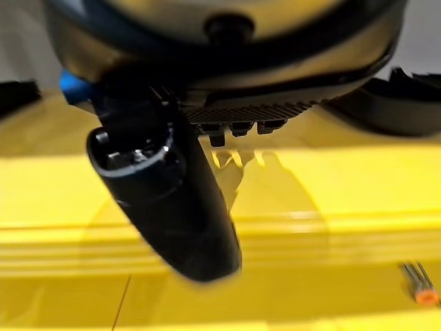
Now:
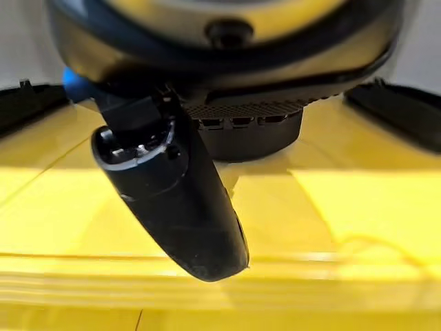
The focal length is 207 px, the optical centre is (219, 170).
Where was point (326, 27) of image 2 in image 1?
on the gripper
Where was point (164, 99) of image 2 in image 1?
on the gripper
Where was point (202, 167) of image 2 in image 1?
on the gripper
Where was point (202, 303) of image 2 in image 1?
hidden
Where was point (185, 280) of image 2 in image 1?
hidden
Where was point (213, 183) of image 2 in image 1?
on the gripper
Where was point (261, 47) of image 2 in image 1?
on the gripper
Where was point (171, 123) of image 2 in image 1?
on the gripper
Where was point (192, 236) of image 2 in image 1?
on the gripper
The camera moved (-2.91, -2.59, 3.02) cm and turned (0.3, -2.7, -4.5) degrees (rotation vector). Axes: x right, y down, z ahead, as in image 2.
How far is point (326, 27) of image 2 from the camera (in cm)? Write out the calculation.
In image 1: it moves with the camera, so can't triangulate
Depth by eye ~ 4.5 cm
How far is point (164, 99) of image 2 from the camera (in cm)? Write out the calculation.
In image 1: it moves with the camera, so can't triangulate
Depth by eye ~ 5.8 cm
